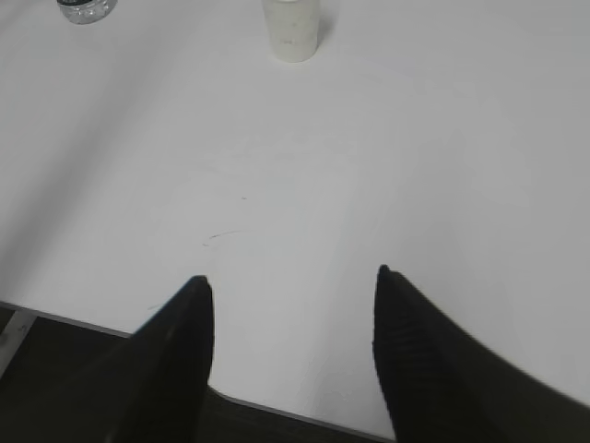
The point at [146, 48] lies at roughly 0.551 m from the camera.
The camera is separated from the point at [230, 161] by 0.437 m.
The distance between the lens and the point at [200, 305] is 0.103 m.
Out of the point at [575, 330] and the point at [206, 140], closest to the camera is the point at [575, 330].
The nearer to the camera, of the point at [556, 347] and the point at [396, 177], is the point at [556, 347].
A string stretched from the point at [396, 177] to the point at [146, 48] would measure 0.347 m.
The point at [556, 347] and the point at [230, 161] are 0.307 m apart.
